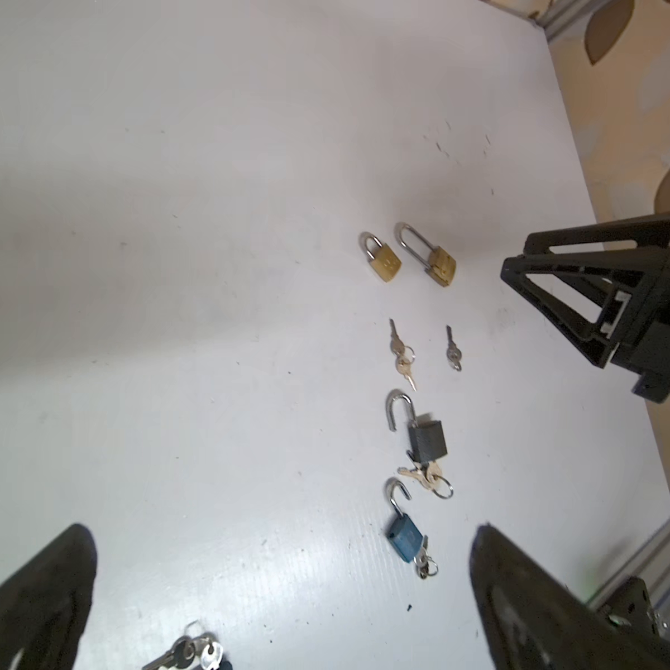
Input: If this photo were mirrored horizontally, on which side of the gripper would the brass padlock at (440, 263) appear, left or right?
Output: left
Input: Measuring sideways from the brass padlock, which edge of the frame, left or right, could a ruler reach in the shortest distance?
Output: right
